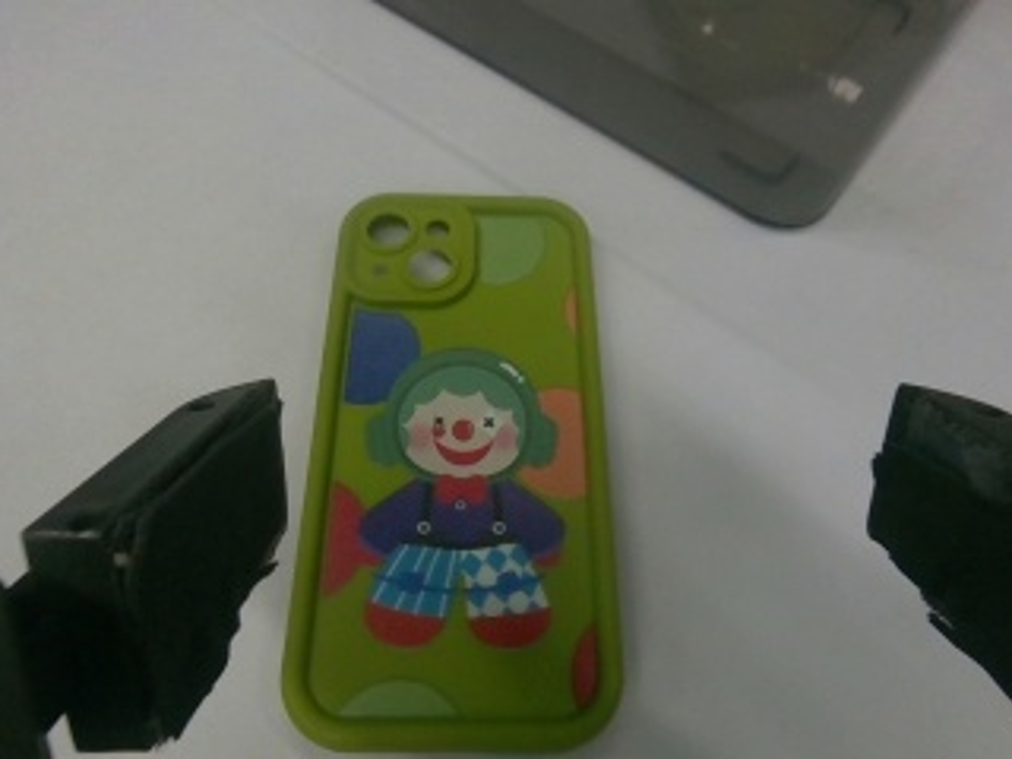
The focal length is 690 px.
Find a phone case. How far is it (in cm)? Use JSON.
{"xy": [456, 630], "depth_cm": 15.5}
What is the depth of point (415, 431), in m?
0.177
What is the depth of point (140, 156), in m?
0.230
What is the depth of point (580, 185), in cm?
23.3
